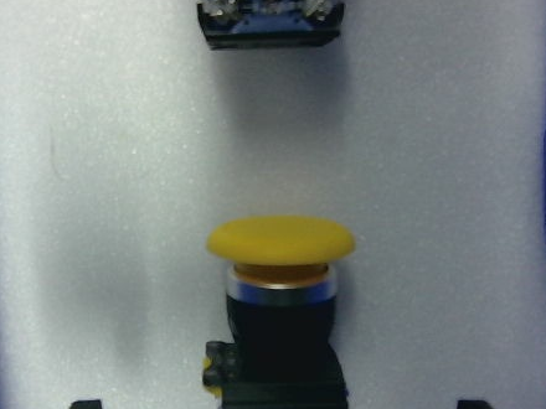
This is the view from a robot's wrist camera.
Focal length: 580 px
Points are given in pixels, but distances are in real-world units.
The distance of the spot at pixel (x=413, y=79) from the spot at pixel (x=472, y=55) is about 0.018m.
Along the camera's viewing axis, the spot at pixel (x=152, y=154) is 0.167m out.
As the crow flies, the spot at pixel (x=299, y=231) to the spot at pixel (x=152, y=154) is 0.049m.
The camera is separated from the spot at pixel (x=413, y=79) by 0.168m.
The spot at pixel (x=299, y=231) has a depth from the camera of 0.162m.
